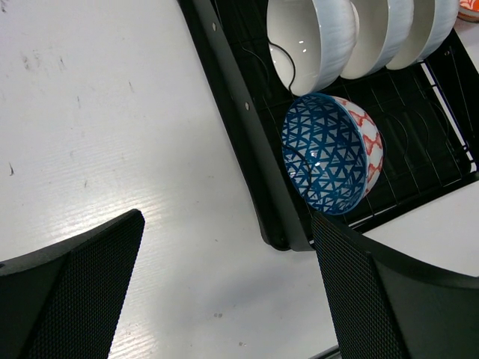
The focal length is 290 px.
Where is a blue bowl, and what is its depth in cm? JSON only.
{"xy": [325, 158], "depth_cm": 32.7}
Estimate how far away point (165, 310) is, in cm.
32.2
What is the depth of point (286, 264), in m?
0.357
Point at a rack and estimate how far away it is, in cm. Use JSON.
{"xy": [423, 105], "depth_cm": 41.0}
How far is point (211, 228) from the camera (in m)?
0.350
